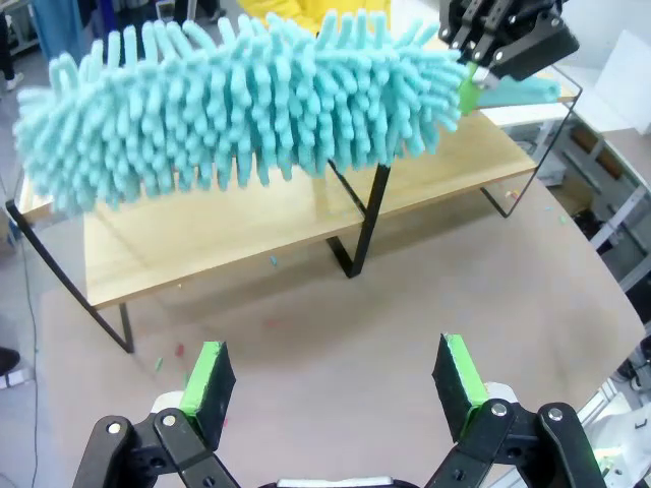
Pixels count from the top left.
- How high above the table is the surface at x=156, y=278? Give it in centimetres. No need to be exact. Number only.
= 16
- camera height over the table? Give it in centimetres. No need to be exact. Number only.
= 56
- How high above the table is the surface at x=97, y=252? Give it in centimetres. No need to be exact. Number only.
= 16
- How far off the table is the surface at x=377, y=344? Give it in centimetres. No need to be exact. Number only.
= 0
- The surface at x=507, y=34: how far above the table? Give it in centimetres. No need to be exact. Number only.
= 49
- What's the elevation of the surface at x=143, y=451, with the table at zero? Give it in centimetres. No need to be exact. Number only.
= 46
